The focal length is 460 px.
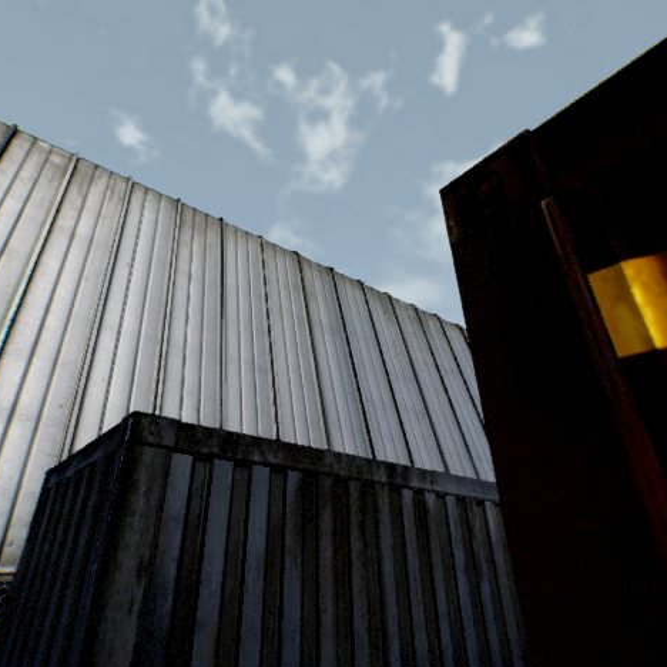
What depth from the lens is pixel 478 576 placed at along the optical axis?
4.40 metres

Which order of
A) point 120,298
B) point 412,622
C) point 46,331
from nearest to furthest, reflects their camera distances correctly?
point 412,622 → point 46,331 → point 120,298

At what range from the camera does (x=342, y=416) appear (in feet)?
40.3

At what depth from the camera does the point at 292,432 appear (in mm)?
10884

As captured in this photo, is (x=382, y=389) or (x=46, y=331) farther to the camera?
(x=382, y=389)

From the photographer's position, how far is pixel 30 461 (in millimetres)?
7051

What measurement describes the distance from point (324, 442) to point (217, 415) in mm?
2880

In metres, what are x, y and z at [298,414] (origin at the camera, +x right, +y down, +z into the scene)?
(-0.88, 1.92, 11.32)

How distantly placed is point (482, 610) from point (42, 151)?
495 inches

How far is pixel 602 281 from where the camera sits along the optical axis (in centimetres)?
81

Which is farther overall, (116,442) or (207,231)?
(207,231)

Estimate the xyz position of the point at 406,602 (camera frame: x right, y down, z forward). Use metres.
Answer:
(0.55, 2.04, 3.80)

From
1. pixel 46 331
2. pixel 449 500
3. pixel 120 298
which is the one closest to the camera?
pixel 449 500

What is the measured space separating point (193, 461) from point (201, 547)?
0.50 m

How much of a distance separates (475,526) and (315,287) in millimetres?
11006

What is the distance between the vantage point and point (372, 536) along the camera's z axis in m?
3.80

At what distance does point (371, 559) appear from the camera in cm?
371

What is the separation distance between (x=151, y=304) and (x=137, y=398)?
95.1 inches

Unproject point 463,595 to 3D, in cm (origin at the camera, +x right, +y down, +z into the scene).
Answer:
(108, 218, 420)

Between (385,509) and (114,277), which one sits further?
(114,277)

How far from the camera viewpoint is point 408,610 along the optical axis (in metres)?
3.78

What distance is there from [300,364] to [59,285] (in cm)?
608

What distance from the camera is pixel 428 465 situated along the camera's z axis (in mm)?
13494
